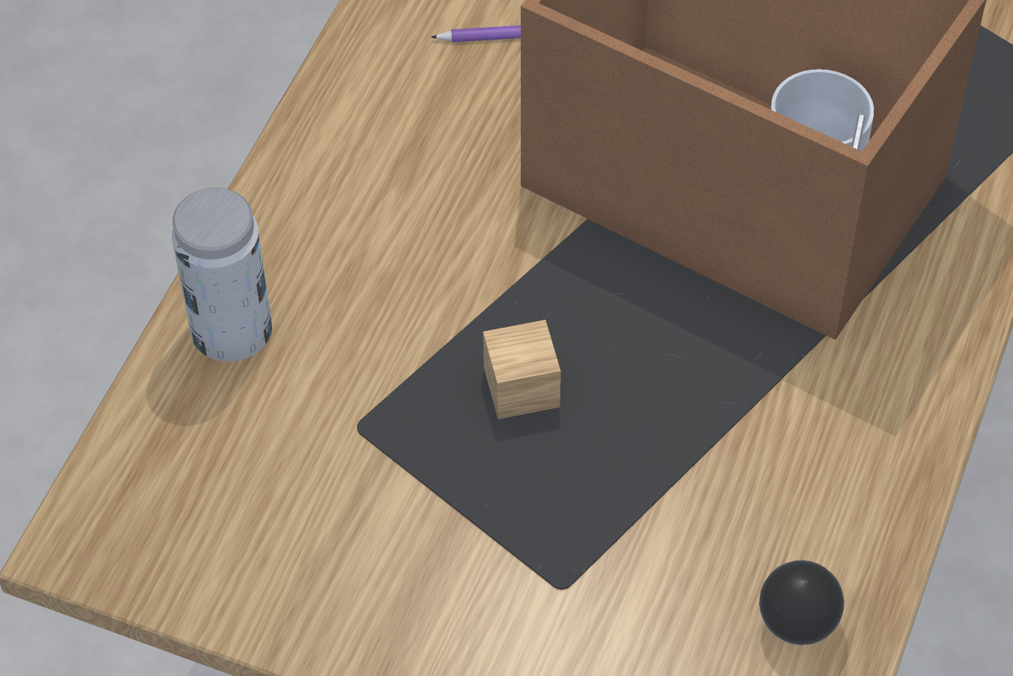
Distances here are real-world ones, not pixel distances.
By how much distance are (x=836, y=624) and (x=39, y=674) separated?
3.646ft

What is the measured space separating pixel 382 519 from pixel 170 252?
1121 millimetres

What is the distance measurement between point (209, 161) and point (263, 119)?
0.094 metres

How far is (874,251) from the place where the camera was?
189.6cm

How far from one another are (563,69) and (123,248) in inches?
44.96

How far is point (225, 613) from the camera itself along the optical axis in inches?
69.97

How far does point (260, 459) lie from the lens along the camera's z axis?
1.856 metres

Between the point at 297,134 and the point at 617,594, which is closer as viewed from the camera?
the point at 617,594

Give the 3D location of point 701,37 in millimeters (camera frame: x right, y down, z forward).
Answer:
(168, -259, 2045)

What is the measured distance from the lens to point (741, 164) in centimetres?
181.9

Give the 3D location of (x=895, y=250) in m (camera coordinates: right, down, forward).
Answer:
(0.322, -0.072, 1.966)

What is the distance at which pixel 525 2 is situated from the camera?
183.4cm

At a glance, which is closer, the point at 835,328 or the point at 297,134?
the point at 835,328

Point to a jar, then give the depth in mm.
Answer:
(221, 274), 1809 mm

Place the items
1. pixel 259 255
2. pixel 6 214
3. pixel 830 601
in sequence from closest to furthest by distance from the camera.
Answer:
pixel 830 601, pixel 259 255, pixel 6 214

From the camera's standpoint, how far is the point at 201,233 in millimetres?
1795

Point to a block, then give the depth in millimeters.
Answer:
(521, 369), 1840 millimeters

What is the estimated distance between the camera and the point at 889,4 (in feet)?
6.189

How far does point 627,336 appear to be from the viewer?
192.0 centimetres
